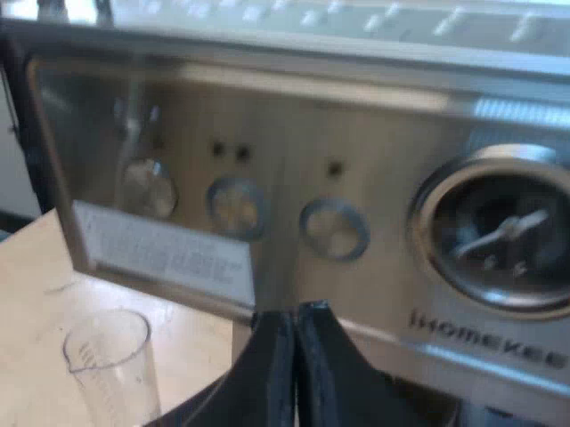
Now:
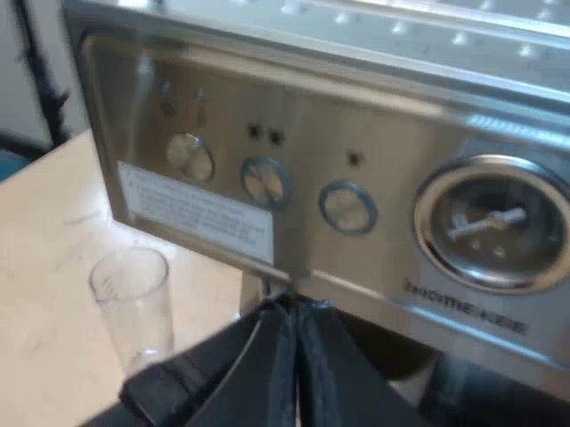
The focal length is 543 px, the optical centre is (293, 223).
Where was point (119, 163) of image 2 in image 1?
[75, 202]
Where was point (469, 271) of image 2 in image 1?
[487, 295]
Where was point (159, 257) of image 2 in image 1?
[141, 319]
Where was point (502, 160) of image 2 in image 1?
[512, 155]
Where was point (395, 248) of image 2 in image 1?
[394, 274]
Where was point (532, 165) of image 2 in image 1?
[548, 158]
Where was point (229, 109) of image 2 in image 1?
[190, 126]
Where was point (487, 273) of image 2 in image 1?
[509, 295]
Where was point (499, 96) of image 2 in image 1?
[501, 73]
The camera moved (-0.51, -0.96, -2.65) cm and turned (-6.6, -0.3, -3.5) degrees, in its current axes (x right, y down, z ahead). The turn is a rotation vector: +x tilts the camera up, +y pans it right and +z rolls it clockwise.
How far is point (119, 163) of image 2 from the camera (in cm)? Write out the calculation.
Match in image 1: (75, 202)
Lens distortion: small
With the camera's turn undone = (75, 202) rotated by (6.6, 0.3, 3.5) degrees = (79, 126)
Parallax in x = 79 - 119 = -40 px
Pixels from centre = 79 - 293 = -214 px
Depth = (focal length · move right - pixels from centre · move ahead) / parallax = (543 · (-0.51) - (-214) · (-2.65)) / (-40) = (-276.93 - 567.1) / (-40) = -844.03 / (-40) = 21.1 cm
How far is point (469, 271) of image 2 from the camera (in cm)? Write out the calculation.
Match in image 1: (487, 295)
Lens distortion: small
With the camera's turn undone = (487, 295) rotated by (6.6, 0.3, 3.5) degrees = (485, 244)
Parallax in y = 244 - 271 = -27 px
Pixels from centre = 244 - 223 = 21 px
Depth = (focal length · move down - pixels from centre · move ahead) / parallax = (543 · (-0.96) - 21 · (-2.65)) / (-27) = (-521.28 - (-55.65)) / (-27) = -465.63 / (-27) = 17.2 cm
